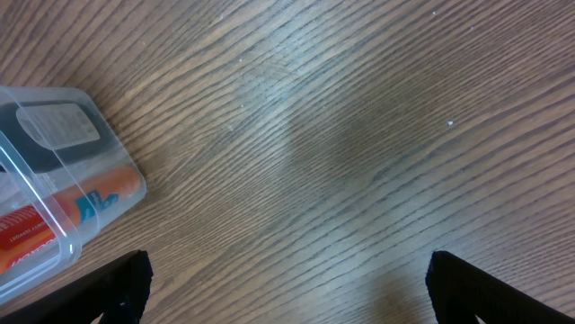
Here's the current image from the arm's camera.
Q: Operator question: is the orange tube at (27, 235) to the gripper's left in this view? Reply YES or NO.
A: YES
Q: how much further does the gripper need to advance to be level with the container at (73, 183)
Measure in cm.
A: 10 centimeters
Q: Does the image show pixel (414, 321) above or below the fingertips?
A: below
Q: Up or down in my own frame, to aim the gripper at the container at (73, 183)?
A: down
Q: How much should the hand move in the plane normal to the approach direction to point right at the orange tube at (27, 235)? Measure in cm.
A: left 15 centimeters, then down 4 centimeters
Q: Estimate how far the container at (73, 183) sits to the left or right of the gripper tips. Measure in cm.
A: left 15 centimeters
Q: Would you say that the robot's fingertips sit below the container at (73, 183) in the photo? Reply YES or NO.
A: YES
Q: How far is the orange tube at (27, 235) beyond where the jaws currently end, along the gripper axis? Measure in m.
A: 0.07 meters
